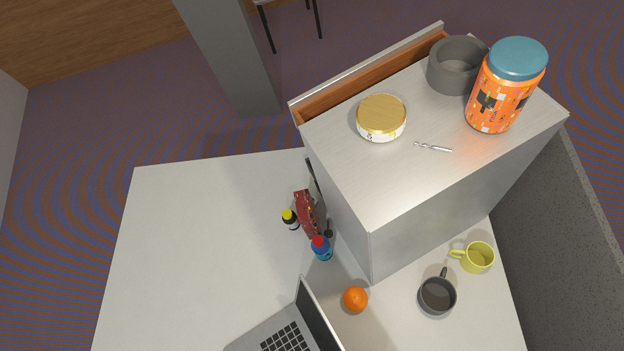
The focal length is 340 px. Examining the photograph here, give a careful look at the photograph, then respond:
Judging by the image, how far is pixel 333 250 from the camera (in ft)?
3.33

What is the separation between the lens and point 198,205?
1166 mm

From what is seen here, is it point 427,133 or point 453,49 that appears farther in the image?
point 453,49

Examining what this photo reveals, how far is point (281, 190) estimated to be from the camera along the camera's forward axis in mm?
1138

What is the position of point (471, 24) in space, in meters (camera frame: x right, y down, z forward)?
(1.164, -1.098, 2.471)

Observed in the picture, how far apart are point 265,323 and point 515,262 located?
98.7 cm

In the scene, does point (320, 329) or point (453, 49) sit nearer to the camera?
point (453, 49)

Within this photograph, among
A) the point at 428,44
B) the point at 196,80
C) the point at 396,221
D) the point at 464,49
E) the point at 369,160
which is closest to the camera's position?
the point at 396,221

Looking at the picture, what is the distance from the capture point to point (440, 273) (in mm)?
916

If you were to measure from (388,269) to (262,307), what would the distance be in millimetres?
381

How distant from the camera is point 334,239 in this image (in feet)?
3.38

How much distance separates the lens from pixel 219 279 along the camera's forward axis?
40.74 inches

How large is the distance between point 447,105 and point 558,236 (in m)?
0.70

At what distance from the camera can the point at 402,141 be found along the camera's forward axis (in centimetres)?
58.1

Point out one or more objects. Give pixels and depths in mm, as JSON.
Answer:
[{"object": "bottle", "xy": [290, 219], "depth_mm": 1000}, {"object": "can", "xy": [381, 118], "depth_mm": 568}, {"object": "mug", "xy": [437, 294], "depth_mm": 911}]

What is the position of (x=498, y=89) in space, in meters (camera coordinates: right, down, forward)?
(0.259, -0.119, 0.471)

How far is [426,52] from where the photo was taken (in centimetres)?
73.8

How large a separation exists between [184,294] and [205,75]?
2.08 metres
